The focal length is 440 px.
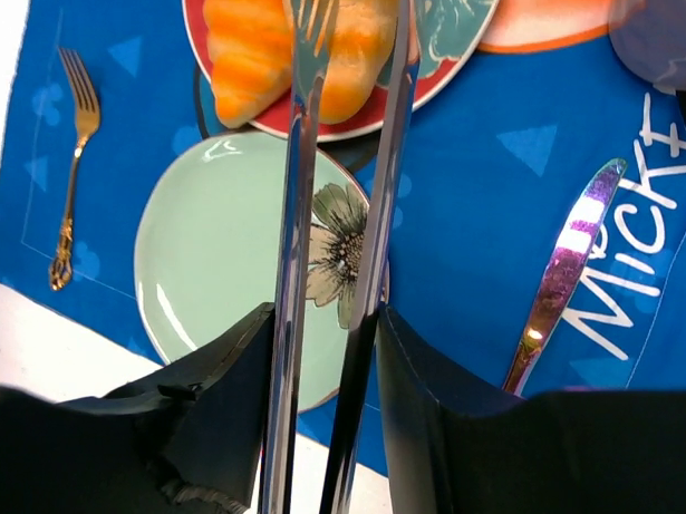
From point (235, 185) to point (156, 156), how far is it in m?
0.08

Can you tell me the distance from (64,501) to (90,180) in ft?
1.27

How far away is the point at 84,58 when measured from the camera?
1.189 feet

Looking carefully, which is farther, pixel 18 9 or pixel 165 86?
pixel 18 9

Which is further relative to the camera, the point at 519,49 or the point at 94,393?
the point at 94,393

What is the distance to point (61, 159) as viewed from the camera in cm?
37.8

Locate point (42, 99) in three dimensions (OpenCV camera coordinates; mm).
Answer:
(-262, -137, 380)

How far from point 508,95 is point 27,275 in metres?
0.43

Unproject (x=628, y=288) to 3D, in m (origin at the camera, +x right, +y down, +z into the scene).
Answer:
(0.162, 0.018, 0.244)

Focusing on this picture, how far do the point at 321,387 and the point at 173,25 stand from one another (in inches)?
11.44

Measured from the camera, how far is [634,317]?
244mm

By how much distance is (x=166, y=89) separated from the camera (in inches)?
13.31

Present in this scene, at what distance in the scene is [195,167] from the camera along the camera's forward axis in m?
0.32

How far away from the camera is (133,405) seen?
0.06 meters

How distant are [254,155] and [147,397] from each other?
0.25 meters

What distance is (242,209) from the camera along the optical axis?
0.32 m

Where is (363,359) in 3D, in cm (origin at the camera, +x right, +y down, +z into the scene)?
(0.6, 3.1, 13.3)

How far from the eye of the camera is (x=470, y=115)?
268 mm

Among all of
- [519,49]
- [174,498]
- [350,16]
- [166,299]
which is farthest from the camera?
[166,299]

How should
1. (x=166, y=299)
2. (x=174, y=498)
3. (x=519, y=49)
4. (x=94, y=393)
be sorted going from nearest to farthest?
(x=174, y=498) → (x=519, y=49) → (x=166, y=299) → (x=94, y=393)

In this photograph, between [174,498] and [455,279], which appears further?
[455,279]

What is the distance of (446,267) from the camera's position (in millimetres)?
277

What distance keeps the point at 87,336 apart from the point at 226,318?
0.497 feet
